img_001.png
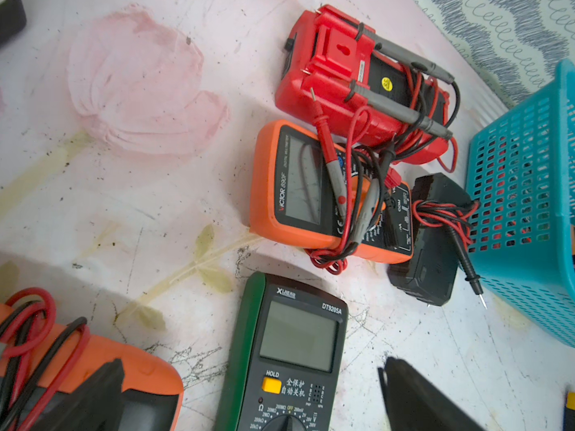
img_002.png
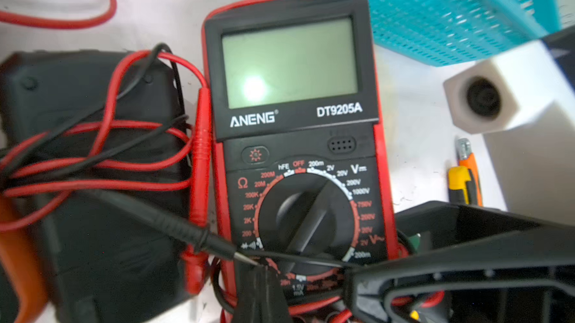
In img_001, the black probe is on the right.
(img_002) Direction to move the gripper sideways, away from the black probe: right.
